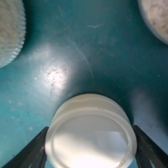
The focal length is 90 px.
What is the depth value of the beige lid @ (90, 137) in meters?
0.076
